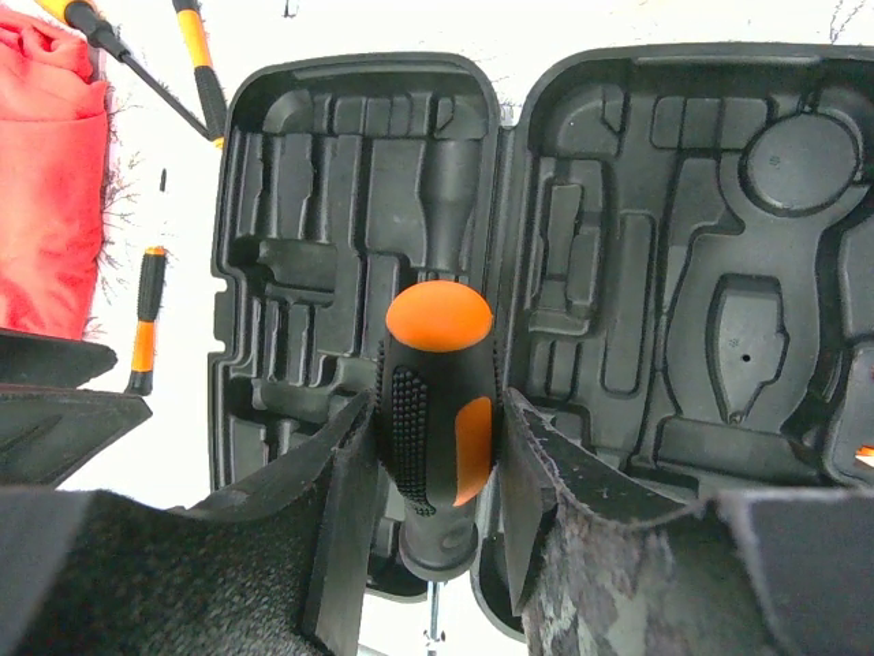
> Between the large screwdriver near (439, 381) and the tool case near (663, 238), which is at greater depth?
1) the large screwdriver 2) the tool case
2
